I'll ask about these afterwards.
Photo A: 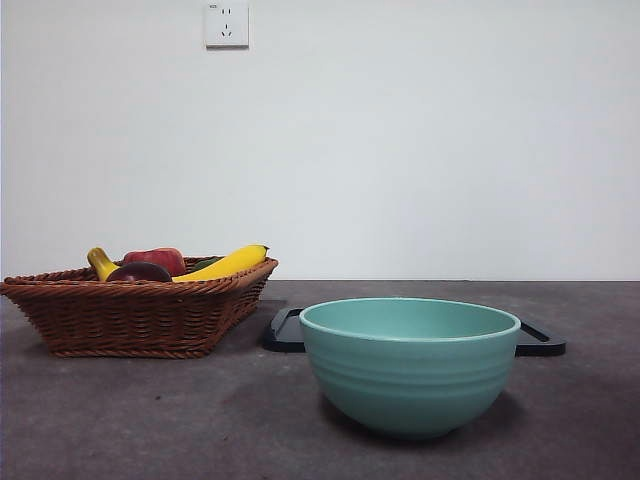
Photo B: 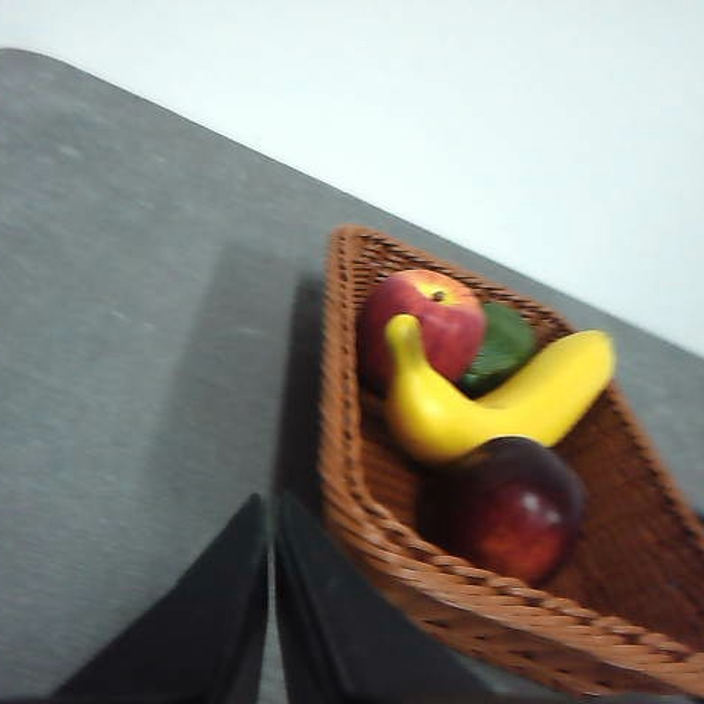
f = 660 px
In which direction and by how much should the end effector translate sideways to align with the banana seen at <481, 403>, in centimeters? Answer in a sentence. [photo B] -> It comes to 11.0 cm to the right.
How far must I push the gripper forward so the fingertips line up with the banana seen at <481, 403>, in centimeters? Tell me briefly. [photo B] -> Approximately 21.5 cm.
